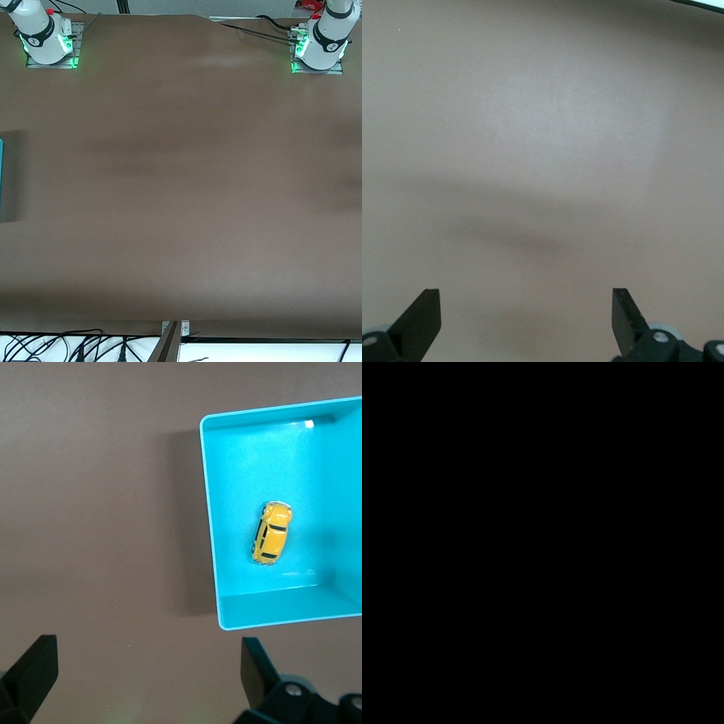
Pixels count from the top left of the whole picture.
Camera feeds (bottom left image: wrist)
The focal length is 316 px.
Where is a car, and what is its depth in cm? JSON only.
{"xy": [272, 544], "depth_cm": 52.7}
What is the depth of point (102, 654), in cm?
60.9
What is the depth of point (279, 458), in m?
0.53
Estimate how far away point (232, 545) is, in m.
0.56
